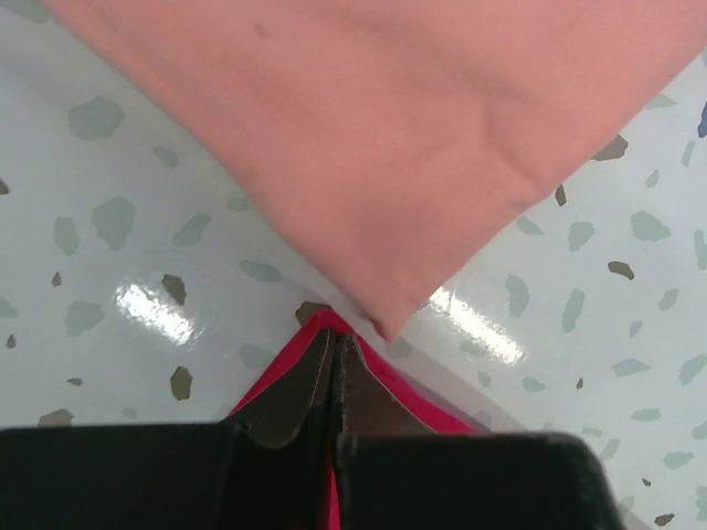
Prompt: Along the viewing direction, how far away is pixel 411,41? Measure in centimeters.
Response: 14.5

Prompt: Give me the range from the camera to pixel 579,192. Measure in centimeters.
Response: 18.0

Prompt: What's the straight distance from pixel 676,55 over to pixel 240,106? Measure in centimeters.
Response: 16.5

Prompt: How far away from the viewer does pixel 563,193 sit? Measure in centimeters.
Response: 17.9

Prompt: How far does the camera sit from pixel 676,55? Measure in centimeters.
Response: 16.4

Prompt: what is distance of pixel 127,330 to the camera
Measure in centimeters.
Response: 16.4

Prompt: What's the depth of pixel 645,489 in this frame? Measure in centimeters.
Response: 20.5

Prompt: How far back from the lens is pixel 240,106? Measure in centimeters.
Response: 14.6

